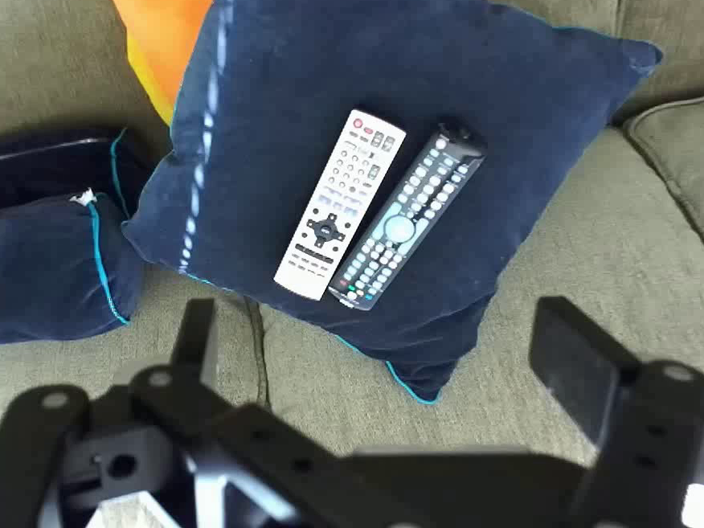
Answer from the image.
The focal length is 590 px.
Is the measured width of the black remote at column 410, row 214 below 9.3 cm? (yes/no)

yes

Along the camera's axes, how far is it from the pale grey-white remote at column 340, row 202 to the black remote at column 410, row 214 in each of left/right, up/down and forward/back? Answer in centimetres.

right 6.1 cm; down 1.2 cm; back 1.4 cm

